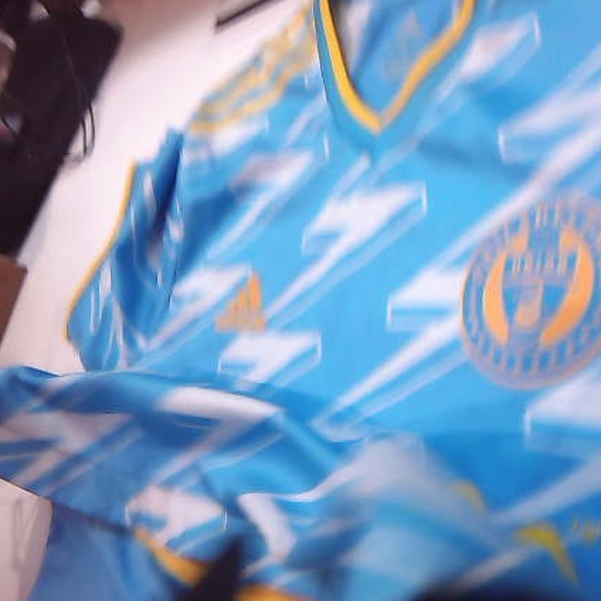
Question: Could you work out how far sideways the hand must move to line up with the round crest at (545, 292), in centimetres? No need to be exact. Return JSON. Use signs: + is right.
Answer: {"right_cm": 6}

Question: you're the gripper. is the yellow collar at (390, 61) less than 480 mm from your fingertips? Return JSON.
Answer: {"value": true}

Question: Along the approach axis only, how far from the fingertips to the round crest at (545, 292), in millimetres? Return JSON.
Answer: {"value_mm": 146}

